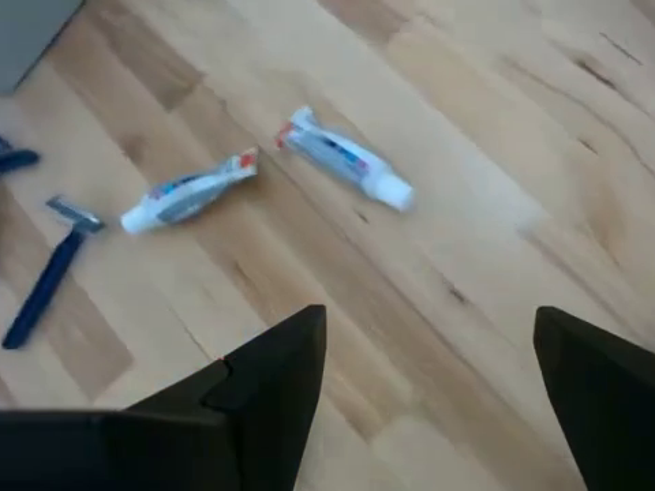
What planar nudge makes the fingers point straight at the grey bin at 4,29? No need to be exact.
=> 28 cm to the left, then 9 cm up
In camera terms, does the TCP go up or down to point at the small white toothpaste tube at 332,150?
=> Up
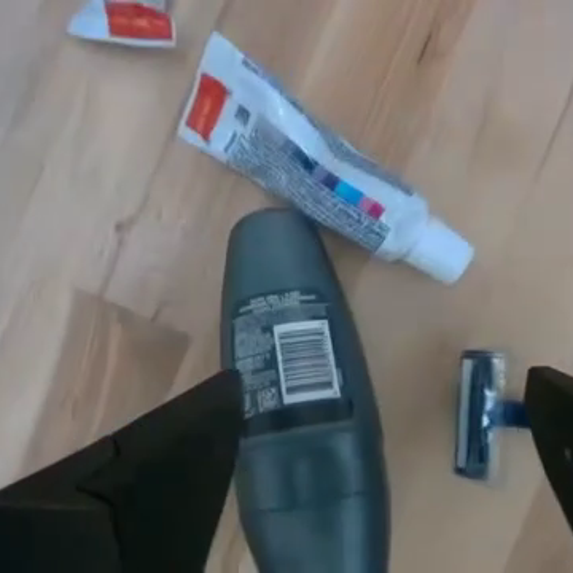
What planar nudge makes the fingers point straight at the toothpaste tube at 247,121? No need to be exact.
=> 4 cm to the left, then 5 cm up
In camera terms, does the TCP go up or down to point at the dark grey shaver bottle at 311,471?
=> Down
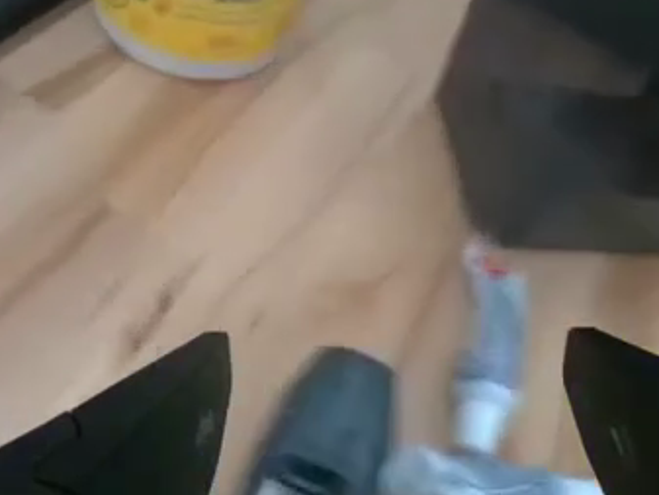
What planar nudge makes the fingers point straight at the toothpaste tube at 489,366? No need to be exact.
=> 5 cm to the right, then 9 cm down
